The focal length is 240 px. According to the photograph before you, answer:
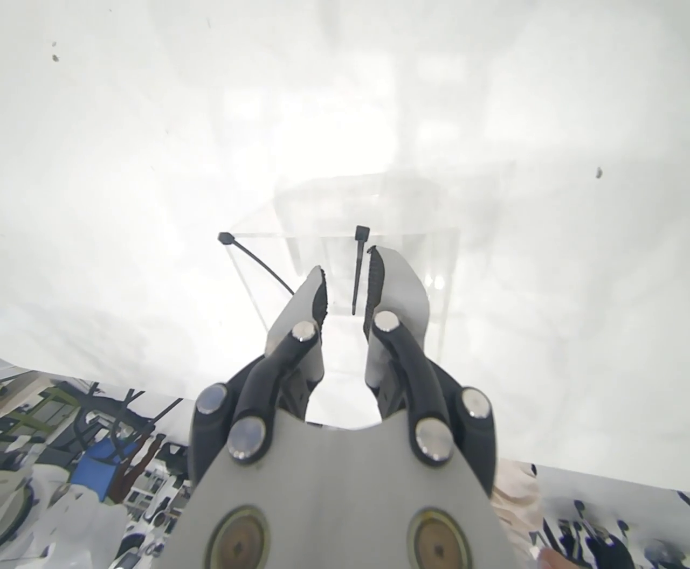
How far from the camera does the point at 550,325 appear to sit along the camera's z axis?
5.51 inches

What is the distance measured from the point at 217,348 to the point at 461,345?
0.749 ft

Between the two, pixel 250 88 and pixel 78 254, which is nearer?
pixel 250 88

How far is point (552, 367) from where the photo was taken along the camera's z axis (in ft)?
0.522

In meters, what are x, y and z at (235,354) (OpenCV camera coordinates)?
(-0.128, 0.089, 0.241)

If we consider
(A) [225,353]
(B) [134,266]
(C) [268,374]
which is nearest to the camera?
(C) [268,374]

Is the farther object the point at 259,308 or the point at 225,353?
the point at 225,353

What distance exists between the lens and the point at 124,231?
0.163 metres

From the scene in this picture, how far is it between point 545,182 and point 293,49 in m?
0.110

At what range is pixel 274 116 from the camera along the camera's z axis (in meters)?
0.103

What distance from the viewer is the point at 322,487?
0.050 m

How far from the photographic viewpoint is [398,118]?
95 millimetres

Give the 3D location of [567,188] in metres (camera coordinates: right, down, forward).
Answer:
(0.084, -0.032, 0.098)

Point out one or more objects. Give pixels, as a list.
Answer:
- clear acrylic stand [409, 237]

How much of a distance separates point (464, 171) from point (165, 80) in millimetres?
132

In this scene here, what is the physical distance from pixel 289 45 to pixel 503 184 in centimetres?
9.8

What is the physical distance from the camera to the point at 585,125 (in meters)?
0.085

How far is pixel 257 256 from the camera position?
15.4 centimetres
